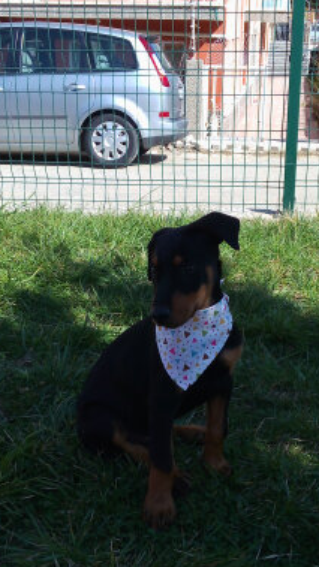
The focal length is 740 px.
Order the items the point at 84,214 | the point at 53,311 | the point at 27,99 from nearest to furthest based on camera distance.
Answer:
the point at 53,311 < the point at 84,214 < the point at 27,99

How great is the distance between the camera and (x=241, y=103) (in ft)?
23.5

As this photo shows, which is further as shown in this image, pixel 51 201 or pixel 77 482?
pixel 51 201

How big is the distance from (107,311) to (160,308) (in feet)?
6.96

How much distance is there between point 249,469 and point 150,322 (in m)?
0.75

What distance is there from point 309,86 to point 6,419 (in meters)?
4.78

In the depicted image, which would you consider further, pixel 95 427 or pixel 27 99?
pixel 27 99

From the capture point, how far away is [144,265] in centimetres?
523

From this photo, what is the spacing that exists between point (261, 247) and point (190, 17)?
297 cm

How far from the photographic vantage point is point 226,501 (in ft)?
9.35

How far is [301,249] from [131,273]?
133cm

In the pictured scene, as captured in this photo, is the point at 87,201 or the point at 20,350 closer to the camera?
the point at 20,350

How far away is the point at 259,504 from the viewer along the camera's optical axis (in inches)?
112

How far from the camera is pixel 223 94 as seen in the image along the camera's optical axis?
265 inches

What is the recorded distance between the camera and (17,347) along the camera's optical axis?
13.7ft

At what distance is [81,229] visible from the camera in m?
5.85

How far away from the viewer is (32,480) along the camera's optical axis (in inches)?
118

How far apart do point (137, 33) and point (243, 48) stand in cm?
138

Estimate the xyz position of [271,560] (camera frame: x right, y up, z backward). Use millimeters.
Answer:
(397, -981, -2561)

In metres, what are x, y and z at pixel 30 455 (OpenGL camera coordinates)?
(-0.55, -0.73, -3.13)

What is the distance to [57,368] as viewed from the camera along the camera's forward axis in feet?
12.6

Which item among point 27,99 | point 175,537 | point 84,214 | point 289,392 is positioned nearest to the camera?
point 175,537

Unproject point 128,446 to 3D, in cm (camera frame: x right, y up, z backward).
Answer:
(-13, -66, -300)
